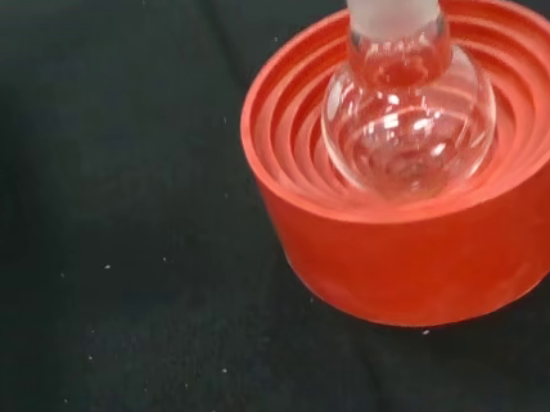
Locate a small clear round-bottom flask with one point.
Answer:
[406, 108]

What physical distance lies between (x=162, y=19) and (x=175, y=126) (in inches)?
3.02

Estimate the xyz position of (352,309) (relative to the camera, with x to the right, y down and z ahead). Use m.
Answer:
(0.023, 0.031, 0.235)

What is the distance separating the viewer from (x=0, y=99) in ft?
1.169

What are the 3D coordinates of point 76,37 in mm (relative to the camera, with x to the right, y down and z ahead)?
(-95, -81, 375)

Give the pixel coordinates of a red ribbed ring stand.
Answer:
[438,249]

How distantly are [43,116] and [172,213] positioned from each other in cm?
9.6

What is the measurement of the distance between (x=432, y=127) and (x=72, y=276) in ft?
0.450

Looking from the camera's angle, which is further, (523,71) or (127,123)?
(127,123)

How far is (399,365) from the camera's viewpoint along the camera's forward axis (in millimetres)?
223

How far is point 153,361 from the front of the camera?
24.4 centimetres

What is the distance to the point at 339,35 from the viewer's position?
0.254m

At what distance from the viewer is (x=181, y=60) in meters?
0.343

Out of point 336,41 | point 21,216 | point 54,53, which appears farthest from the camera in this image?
point 54,53

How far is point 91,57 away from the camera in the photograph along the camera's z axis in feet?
1.184

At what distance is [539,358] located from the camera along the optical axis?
21.5 cm

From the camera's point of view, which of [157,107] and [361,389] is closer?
[361,389]

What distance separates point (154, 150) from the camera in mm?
308

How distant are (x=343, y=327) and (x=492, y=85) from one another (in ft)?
0.276
